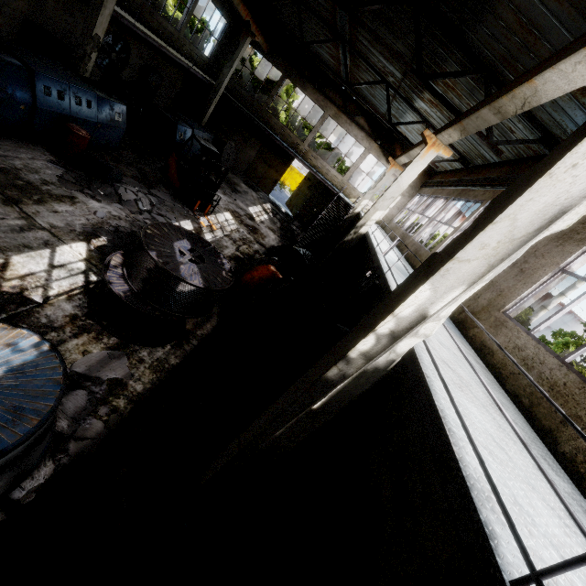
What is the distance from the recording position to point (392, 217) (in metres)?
23.5

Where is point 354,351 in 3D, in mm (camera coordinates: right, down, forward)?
(658, 619, 3121)

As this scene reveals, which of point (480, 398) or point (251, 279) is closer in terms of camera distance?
point (480, 398)

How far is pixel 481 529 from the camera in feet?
5.08

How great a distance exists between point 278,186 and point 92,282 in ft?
104

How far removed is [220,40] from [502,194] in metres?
26.2

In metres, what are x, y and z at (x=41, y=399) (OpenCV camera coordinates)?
(-2.74, 1.16, 3.20)

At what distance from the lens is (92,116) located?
32.4ft

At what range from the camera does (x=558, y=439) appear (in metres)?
3.83

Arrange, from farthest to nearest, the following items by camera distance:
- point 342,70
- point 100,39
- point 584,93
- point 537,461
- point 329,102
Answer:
point 329,102 → point 342,70 → point 100,39 → point 584,93 → point 537,461

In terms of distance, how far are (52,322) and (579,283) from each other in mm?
97724

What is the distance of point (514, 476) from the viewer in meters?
2.36

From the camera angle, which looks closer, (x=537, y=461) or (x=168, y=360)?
(x=537, y=461)

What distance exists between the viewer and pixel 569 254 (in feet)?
19.1

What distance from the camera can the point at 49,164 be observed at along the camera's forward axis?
8.45m

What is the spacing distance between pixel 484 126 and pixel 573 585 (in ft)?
26.9

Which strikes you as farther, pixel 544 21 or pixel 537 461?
pixel 544 21

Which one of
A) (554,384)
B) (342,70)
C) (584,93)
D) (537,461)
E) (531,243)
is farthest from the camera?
(342,70)

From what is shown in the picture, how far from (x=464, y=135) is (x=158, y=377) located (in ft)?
32.2

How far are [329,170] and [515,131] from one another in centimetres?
1257

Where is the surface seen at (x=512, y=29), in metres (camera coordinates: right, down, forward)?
(4.96, -5.96, 6.63)

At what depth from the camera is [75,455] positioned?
13.1 feet

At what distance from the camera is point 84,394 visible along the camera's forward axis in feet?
15.2
